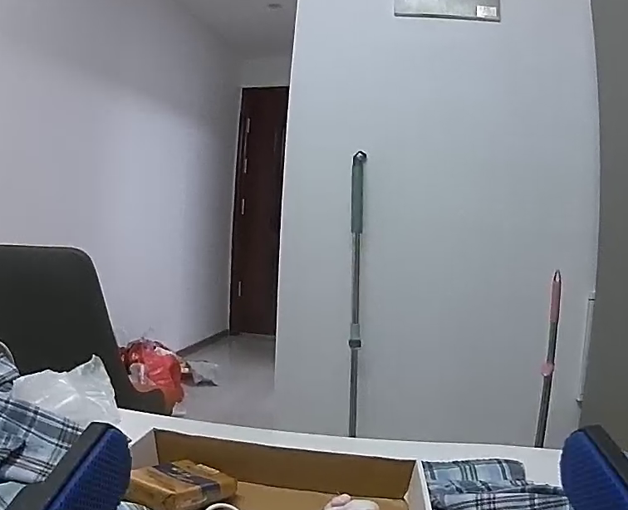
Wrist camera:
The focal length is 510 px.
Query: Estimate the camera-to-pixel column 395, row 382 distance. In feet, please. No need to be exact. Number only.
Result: 5
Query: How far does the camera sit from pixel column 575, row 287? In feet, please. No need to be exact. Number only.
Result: 4
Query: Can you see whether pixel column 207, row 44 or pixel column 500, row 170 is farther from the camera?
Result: pixel column 207, row 44
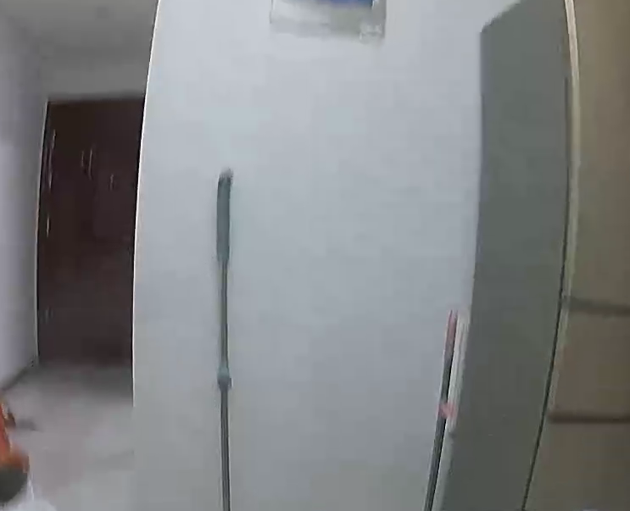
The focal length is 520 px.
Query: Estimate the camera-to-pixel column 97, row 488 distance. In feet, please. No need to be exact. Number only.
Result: 6
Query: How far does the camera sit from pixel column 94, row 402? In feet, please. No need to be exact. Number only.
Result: 10
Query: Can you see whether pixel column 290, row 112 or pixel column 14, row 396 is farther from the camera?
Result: pixel column 14, row 396
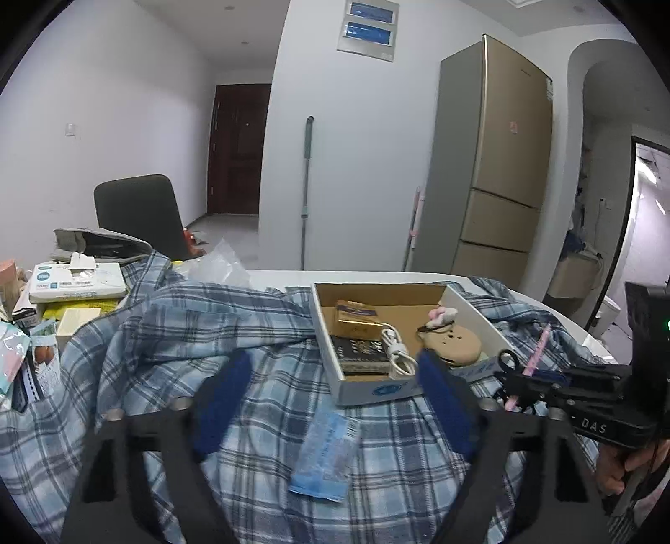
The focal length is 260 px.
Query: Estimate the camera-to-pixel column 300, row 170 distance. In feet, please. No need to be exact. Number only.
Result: 4
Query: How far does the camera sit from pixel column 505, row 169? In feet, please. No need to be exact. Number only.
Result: 3
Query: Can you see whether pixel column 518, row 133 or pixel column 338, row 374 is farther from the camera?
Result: pixel column 518, row 133
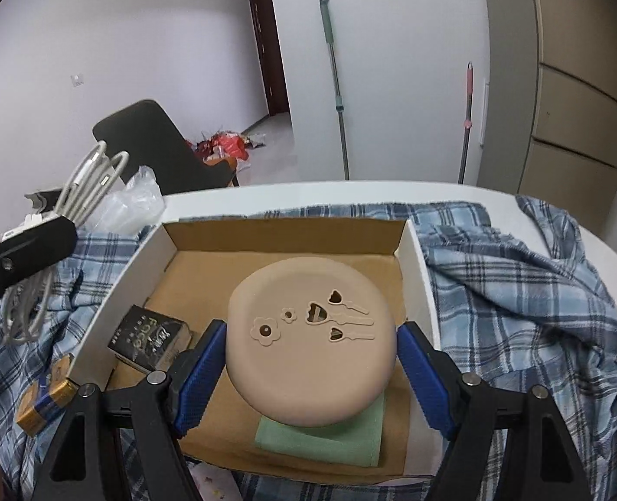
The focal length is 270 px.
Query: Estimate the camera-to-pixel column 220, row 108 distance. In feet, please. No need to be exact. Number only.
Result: 9
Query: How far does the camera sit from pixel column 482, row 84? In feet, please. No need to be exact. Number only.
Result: 3
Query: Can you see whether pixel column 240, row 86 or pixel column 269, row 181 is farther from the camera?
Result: pixel column 240, row 86
